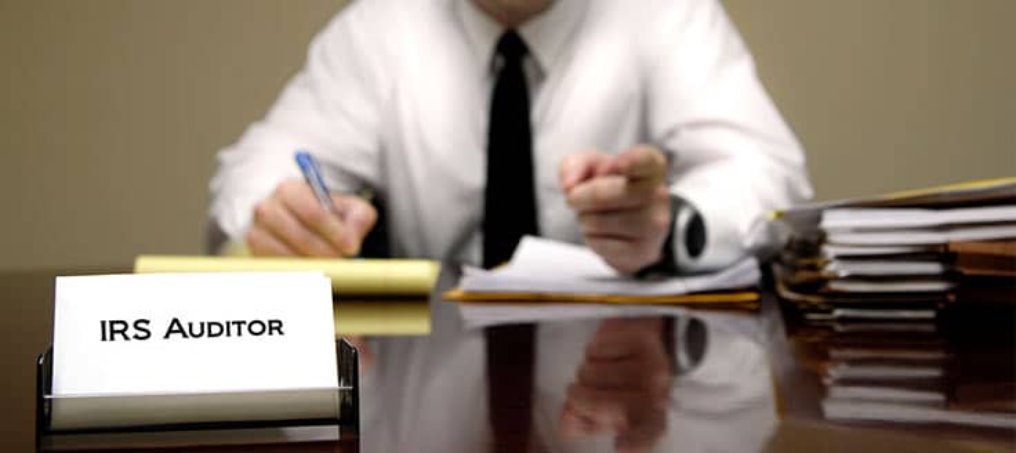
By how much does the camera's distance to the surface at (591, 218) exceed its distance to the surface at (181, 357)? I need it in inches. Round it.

20

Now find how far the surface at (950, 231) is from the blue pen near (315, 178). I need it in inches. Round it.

21

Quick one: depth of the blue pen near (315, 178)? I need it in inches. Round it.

55

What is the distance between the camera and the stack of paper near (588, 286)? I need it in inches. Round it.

49

